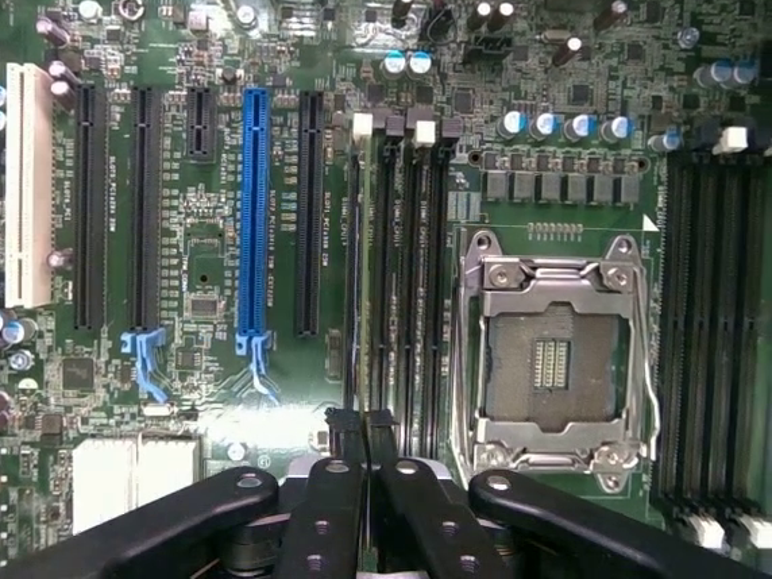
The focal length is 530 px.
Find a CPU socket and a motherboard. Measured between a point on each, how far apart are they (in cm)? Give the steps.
CPU socket: pixel (551, 366), depth ≈ 20.7 cm
Motherboard: pixel (462, 207), depth ≈ 20.6 cm
Gap in the image plane ≈ 7.1 cm
Depth gap = 20.7 - 20.6 = 0.1 cm
Straight-line distance = √(gap in the image plane² + depth gap²) = √(7.1² + 0.1²) = 7.1 cm
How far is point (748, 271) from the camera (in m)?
0.208
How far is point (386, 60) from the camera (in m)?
0.195
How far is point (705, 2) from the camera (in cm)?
20.7
